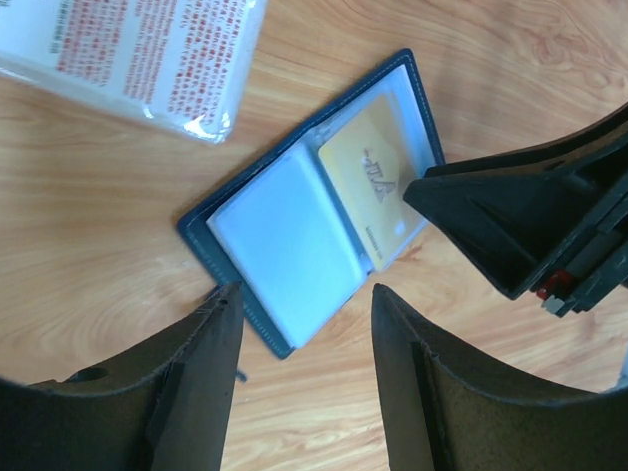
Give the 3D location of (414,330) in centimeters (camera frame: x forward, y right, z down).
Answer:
(10.0, 2.3, 2.2)

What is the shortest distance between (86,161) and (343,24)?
13.8 centimetres

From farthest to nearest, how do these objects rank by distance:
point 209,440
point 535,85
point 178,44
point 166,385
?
point 535,85 > point 178,44 > point 209,440 > point 166,385

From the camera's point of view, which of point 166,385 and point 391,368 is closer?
point 166,385

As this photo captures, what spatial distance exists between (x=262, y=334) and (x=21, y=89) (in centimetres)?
15.0

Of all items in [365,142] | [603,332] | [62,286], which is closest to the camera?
[62,286]

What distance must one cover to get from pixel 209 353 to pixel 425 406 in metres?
0.047

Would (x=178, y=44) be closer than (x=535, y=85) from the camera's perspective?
Yes

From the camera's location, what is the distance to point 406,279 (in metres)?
0.294

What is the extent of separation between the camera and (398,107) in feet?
0.789

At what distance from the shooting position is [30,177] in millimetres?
157

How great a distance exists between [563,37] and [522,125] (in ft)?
0.247

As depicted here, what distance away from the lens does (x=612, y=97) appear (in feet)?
1.313

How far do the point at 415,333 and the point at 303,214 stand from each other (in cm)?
13.0

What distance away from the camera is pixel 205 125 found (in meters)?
0.160

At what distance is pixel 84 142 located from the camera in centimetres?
16.4

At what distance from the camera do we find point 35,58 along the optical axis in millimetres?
126

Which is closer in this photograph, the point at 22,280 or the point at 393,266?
the point at 22,280

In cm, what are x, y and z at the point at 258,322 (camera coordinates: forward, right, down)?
(22.5, -2.9, 4.5)

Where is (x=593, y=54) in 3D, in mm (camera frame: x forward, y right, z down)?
(362, 234, -152)

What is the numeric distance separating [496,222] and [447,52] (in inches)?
4.60

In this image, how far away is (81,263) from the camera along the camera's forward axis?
0.570 ft

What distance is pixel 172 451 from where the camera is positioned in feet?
0.233
